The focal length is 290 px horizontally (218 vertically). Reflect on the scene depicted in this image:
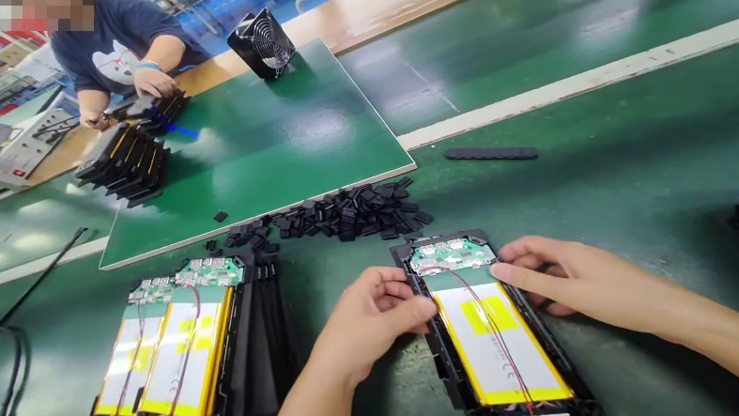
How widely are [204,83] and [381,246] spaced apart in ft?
3.041

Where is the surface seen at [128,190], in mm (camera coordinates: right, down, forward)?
(-493, -40, 535)

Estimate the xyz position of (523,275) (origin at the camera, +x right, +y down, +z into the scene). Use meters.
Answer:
(0.125, 0.070, 0.297)

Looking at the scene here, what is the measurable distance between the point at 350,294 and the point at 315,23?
364.1 centimetres

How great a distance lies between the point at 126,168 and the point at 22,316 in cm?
45.4

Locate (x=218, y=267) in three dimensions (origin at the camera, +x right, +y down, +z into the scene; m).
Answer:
(-0.160, 0.084, 0.314)

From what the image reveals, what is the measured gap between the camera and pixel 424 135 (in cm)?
45.3

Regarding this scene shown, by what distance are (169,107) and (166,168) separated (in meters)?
0.276

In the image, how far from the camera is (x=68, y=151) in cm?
100.8

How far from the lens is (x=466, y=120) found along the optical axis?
44.6 cm

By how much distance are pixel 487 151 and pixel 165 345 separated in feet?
1.510

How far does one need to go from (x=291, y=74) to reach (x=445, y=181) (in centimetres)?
55.9

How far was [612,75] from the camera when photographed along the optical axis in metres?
0.416

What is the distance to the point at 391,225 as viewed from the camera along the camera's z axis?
1.328 feet

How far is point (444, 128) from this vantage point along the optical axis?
45.0cm

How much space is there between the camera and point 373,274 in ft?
1.132

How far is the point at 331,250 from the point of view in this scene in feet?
1.396

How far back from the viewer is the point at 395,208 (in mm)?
413
